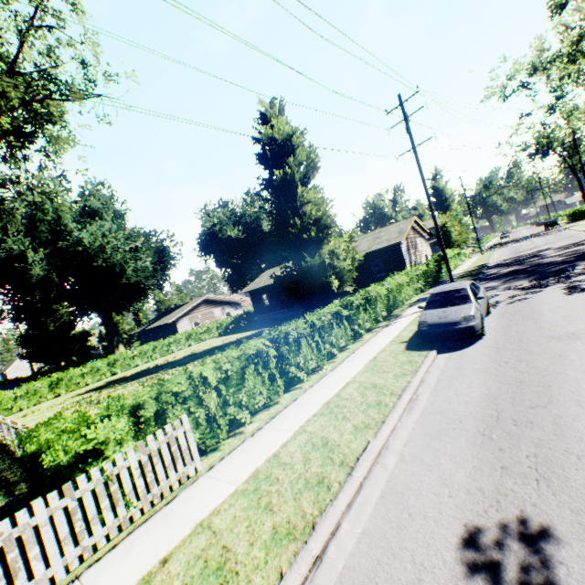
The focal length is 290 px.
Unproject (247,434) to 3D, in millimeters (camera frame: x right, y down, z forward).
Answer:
(-1130, 3550, 7305)

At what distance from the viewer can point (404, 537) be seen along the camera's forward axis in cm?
357

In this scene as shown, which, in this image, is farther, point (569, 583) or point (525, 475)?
point (525, 475)

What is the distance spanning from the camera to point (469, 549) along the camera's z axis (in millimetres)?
3209

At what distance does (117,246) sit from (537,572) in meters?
36.3

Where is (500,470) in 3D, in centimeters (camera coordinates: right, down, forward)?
(294, 251, 413)

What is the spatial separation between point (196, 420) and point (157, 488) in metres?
1.53

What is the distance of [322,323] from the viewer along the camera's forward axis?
1173cm

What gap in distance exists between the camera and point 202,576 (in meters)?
3.72

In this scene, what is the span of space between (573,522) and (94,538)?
22.0 feet

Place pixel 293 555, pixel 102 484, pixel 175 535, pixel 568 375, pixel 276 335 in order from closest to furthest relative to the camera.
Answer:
pixel 293 555
pixel 175 535
pixel 102 484
pixel 568 375
pixel 276 335

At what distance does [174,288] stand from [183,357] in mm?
47476

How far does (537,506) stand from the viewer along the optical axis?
11.3 ft

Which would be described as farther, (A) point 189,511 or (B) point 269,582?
(A) point 189,511

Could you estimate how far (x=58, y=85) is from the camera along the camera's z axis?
14758 millimetres

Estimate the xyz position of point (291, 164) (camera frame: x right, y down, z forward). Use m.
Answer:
(-0.12, -10.76, 24.69)

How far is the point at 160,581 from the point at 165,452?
2326 millimetres

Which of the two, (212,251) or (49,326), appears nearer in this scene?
(212,251)

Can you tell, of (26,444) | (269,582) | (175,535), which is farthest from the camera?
(26,444)

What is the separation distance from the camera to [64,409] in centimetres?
1819

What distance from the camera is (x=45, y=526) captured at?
4410 millimetres

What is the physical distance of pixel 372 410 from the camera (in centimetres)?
666

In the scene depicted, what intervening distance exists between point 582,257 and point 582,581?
889 inches
